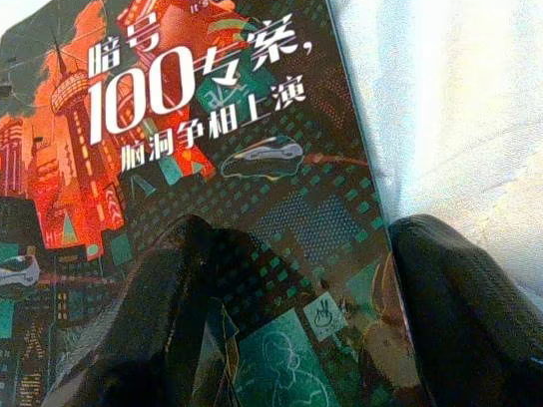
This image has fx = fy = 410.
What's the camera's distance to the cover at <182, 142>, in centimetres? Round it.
12cm or so.

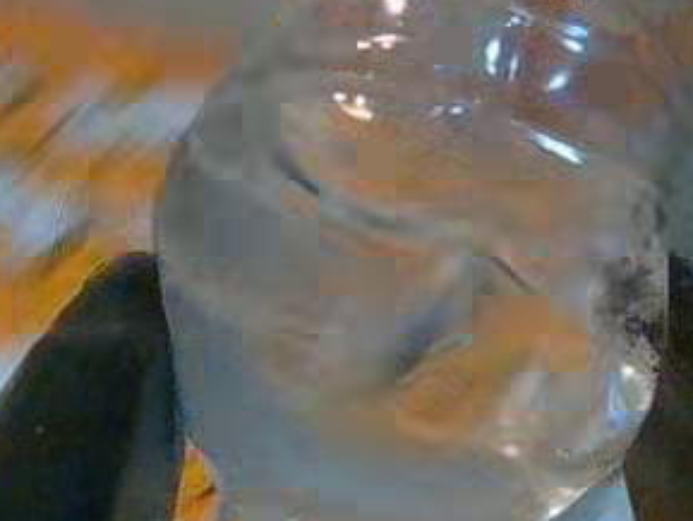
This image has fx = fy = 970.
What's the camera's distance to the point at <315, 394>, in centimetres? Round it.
9cm or so.

